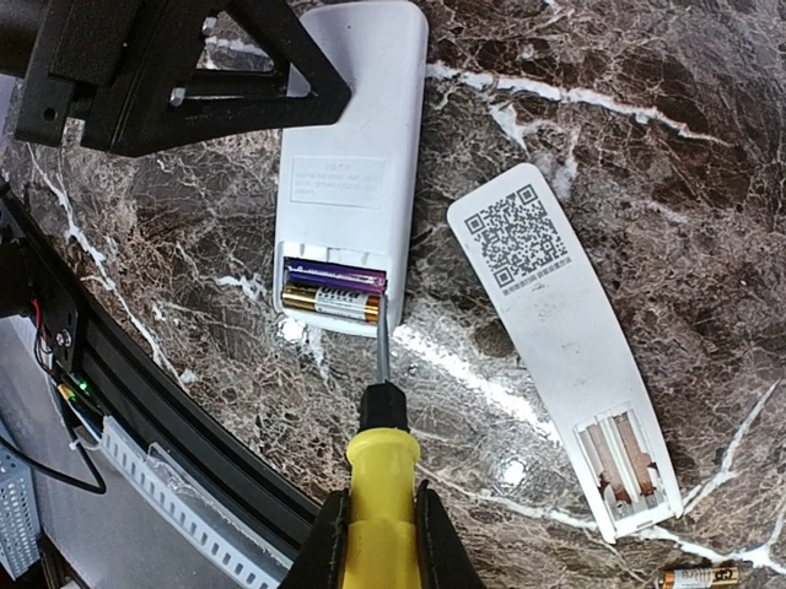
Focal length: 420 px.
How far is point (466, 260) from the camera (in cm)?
15.7
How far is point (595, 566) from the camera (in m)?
0.155
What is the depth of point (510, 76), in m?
0.138
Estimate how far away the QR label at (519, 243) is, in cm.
13.2
